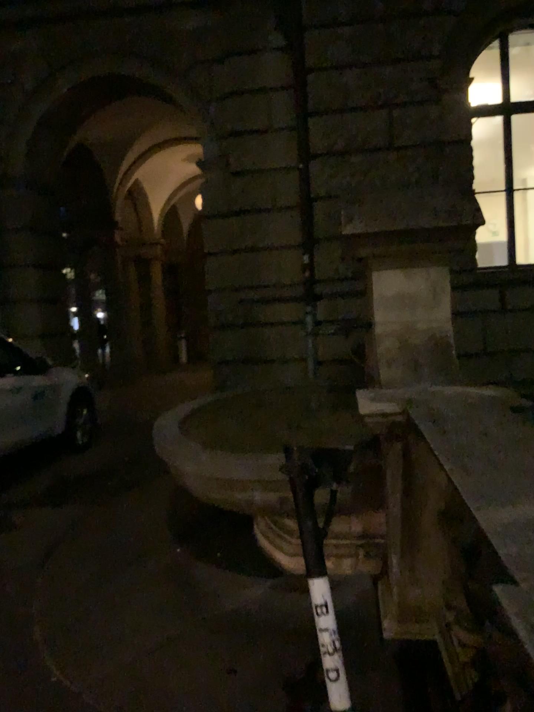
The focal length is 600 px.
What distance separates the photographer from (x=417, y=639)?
2441 mm

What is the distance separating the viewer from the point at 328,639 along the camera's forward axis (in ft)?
4.51

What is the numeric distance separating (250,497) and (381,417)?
0.73 meters

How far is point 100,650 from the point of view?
2670 millimetres

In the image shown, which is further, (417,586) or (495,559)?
(417,586)

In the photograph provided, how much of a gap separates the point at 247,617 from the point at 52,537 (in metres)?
1.85

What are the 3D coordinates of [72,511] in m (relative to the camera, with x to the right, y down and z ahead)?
(-1.50, 1.27, 4.62)

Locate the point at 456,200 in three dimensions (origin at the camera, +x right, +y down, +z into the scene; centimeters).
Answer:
(105, -81, 329)

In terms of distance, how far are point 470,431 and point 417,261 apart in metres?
1.53

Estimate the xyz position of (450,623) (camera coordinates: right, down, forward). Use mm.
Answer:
(698, 1038, 2254)

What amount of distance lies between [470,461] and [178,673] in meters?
1.66

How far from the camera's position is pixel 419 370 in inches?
123

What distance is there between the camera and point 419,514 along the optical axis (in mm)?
2451

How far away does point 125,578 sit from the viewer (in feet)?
11.1

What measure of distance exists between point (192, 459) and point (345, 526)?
3.06ft

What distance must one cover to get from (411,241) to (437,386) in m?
0.91

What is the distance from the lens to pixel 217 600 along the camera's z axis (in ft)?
10.1

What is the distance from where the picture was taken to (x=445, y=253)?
3.16 meters

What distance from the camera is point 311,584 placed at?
136cm
